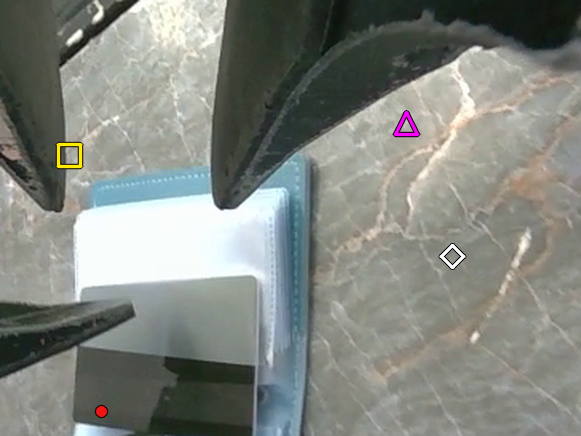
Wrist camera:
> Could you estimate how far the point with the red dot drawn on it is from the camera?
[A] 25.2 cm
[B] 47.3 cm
A
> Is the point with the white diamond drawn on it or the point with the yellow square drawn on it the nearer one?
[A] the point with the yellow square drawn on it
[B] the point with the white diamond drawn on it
B
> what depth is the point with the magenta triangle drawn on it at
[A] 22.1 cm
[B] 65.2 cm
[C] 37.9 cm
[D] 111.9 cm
A
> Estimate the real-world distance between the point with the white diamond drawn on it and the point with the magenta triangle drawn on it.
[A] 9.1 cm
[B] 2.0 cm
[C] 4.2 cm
C
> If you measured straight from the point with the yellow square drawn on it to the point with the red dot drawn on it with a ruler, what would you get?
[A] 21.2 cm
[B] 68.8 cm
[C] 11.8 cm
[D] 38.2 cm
C
